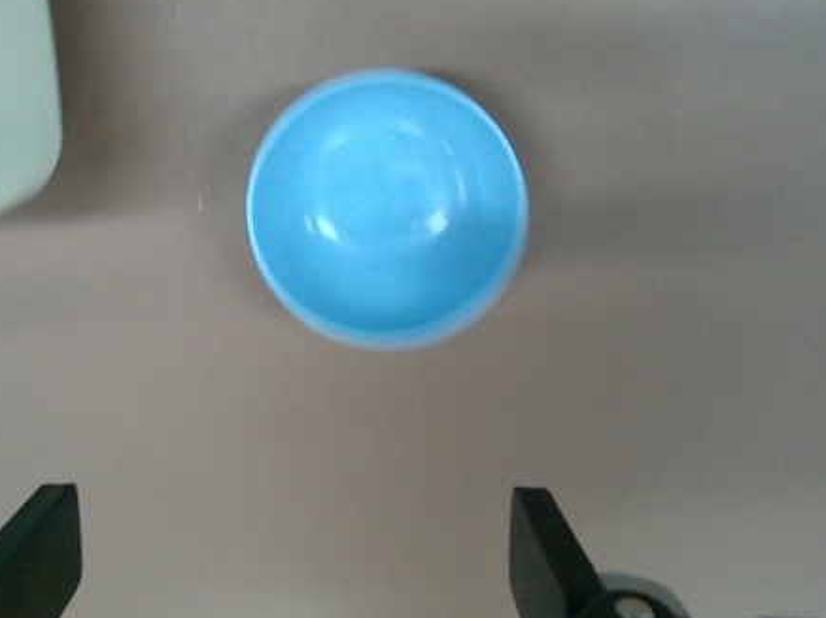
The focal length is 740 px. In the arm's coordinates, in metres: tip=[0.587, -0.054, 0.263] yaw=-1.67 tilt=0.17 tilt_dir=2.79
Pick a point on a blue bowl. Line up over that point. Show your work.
Blue bowl: pixel (386, 197)
Spot straight below the gripper: (339, 261)
Gap right in the picture ≈ 0.026 m
Gap up in the picture ≈ 0.034 m
Picture right, in the arm's axes = (cos(yaw), sin(yaw)) = (cos(-1.67), sin(-1.67)) = (-0.099, -0.995)
Picture up, in the arm's axes = (-sin(yaw), cos(yaw)) = (0.995, -0.099)
Move = gap right × picture right + gap up × picture up = 0.026 × (-0.099, -0.995) + 0.034 × (0.995, -0.099) = (0.031, -0.029) m
New position = tip + move = (0.587, -0.054) + (0.031, -0.029) = (0.618, -0.083) m
Distance to move = √(0.031² + (-0.029)²) = 0.042 m
Lined up before moving (within 0.02 m)? 0.042 ≥ 0.02, so no
